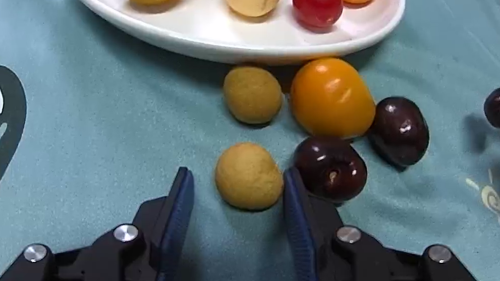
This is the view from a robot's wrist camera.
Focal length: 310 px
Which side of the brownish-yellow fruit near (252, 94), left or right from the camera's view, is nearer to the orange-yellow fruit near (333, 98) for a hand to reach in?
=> Right
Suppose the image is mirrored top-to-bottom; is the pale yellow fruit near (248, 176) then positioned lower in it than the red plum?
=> No
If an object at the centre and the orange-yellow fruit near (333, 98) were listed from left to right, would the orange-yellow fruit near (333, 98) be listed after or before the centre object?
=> After
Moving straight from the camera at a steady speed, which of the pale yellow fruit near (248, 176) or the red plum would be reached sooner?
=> The pale yellow fruit
